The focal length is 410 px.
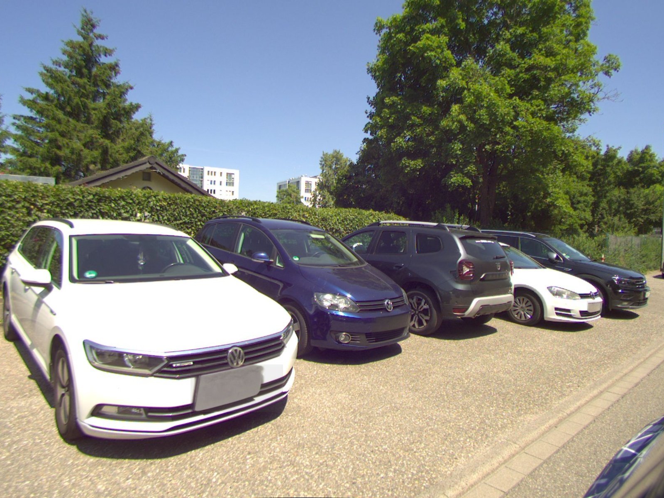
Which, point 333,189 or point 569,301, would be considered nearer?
point 569,301

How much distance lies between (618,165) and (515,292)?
60798mm

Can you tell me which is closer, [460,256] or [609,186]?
[460,256]

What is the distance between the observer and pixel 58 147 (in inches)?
713

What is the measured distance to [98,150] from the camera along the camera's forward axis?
18.7 m

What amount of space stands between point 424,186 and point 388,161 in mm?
3146

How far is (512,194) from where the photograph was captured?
67.8 ft

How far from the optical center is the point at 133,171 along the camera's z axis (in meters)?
10.4

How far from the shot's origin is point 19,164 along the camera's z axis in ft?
56.2

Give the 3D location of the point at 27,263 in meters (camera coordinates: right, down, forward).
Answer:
(-3.20, 0.15, 4.12)

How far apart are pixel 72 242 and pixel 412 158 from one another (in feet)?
52.6

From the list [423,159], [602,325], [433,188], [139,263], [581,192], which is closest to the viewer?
[139,263]

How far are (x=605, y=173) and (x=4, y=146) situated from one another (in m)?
64.6

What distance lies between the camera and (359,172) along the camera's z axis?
2549cm

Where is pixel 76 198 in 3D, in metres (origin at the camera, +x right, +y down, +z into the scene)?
(-4.67, -0.88, 7.21)

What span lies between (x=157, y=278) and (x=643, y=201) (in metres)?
60.3

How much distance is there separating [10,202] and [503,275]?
8003 mm

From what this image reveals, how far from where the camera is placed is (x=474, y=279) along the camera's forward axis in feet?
19.9

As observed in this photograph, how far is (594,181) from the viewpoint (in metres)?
55.1

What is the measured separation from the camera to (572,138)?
686 inches

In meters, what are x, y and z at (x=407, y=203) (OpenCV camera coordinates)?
(4.41, -2.56, 24.62)

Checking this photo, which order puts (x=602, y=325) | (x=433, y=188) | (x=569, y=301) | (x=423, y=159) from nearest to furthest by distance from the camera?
(x=569, y=301) → (x=602, y=325) → (x=423, y=159) → (x=433, y=188)

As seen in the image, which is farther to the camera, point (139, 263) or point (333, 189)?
point (333, 189)
